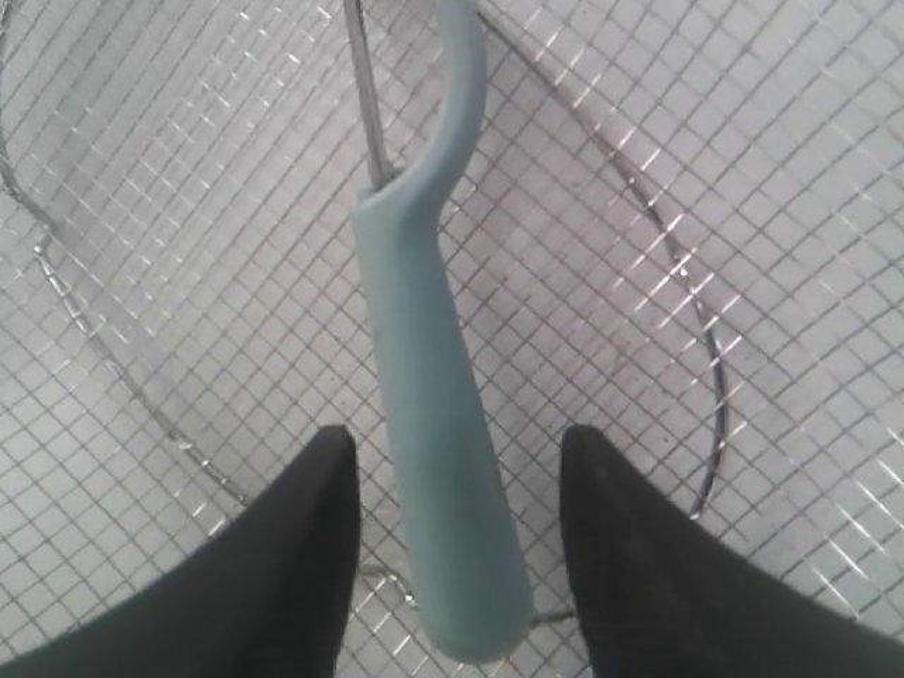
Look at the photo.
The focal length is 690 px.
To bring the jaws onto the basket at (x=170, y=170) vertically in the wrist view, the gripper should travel forty-five millimetres up.
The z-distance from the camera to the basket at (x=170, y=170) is one hundred seventy-nine millimetres.
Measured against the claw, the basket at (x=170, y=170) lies left.
